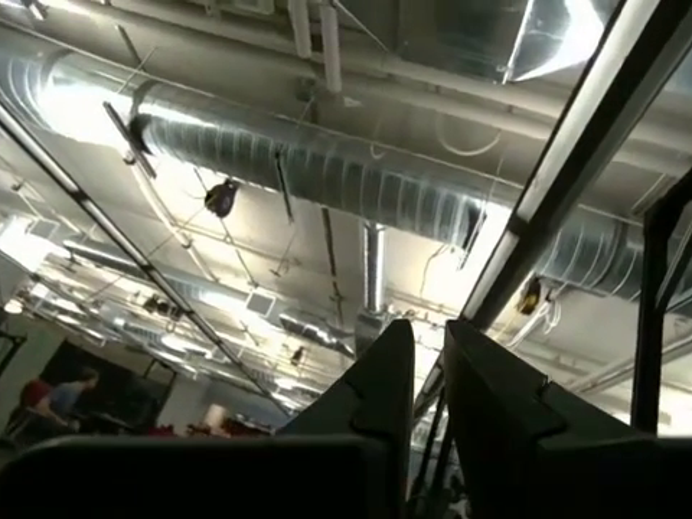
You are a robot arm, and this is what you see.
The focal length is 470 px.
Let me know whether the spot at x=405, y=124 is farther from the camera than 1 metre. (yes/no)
Yes.
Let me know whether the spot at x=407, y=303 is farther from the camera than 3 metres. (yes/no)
Yes.
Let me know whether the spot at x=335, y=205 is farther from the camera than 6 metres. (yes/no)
No.
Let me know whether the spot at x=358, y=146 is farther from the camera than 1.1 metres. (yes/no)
Yes.
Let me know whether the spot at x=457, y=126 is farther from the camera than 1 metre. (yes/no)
Yes.
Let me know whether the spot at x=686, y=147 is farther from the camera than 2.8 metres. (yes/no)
No.
